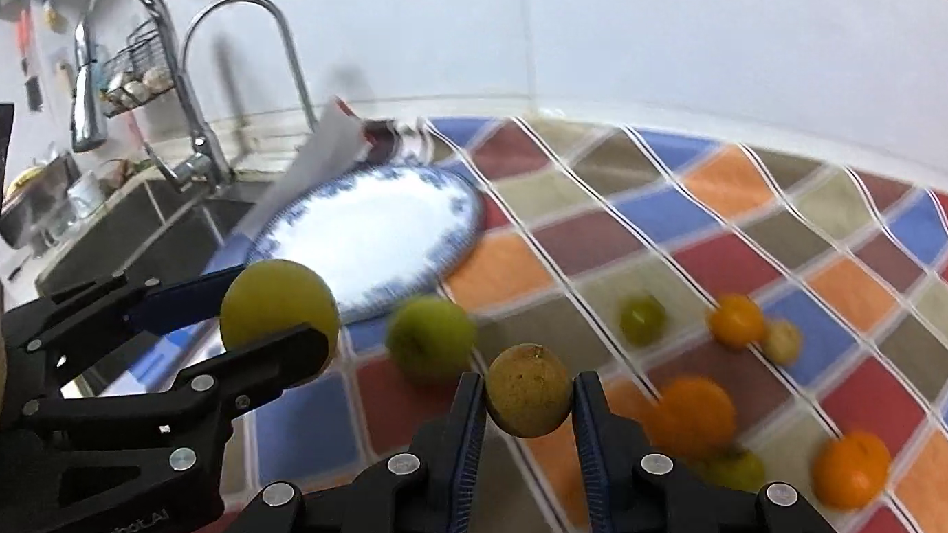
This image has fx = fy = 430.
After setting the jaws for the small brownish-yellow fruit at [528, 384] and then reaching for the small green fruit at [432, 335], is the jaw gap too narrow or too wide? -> Too narrow
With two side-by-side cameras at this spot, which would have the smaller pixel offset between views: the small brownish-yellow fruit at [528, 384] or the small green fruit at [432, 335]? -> The small green fruit
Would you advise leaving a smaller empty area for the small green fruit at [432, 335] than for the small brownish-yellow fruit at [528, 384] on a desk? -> No
